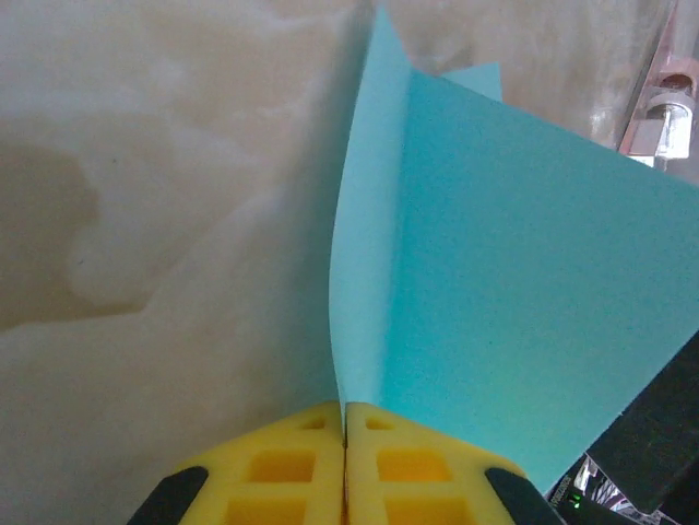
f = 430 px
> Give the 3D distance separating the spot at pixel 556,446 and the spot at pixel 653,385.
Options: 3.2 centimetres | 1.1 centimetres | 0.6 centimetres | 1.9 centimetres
3.2 centimetres
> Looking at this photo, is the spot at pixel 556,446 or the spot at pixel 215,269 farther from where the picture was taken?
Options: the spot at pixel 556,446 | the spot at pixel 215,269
the spot at pixel 556,446
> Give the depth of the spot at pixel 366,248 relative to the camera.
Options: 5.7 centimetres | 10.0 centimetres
10.0 centimetres
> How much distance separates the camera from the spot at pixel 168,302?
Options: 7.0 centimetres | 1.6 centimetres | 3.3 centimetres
7.0 centimetres
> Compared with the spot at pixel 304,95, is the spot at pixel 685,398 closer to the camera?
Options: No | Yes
No
